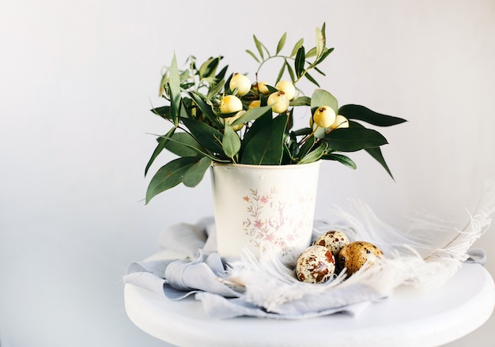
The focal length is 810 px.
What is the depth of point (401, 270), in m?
0.598
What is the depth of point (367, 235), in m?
0.731
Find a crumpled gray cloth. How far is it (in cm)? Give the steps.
Pixel: (232, 297)
Edge pixels: (130, 265), (481, 262)
Size in the image = √((481 - 130)² + (265 - 262)²) = 351 px
Real size ≈ 27.7 cm
Distance = focal length × real size / size in the image = 810 × 27.7 / 351 = 63.9 cm
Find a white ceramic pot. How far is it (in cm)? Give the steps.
Pixel: (264, 207)
Edge pixels: (215, 215), (315, 198)
Size in the image = √((315 - 215)² + (215 - 198)²) = 101 px
Real size ≈ 8.4 cm
Distance = focal length × real size / size in the image = 810 × 8.4 / 101 = 67.4 cm
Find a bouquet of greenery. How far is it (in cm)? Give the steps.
Pixel: (256, 118)
Edge pixels: (156, 114), (401, 118)
Size in the image = √((401 - 156)² + (118 - 114)²) = 245 px
Real size ≈ 19.9 cm
Distance = focal length × real size / size in the image = 810 × 19.9 / 245 = 65.8 cm
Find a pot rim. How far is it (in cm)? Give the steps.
Pixel: (266, 166)
Edge pixels: (211, 166), (319, 165)
Size in the image = √((319 - 211)² + (166 - 165)²) = 108 px
Real size ≈ 8.7 cm
Distance = focal length × real size / size in the image = 810 × 8.7 / 108 = 65.2 cm
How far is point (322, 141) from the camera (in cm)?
66.8
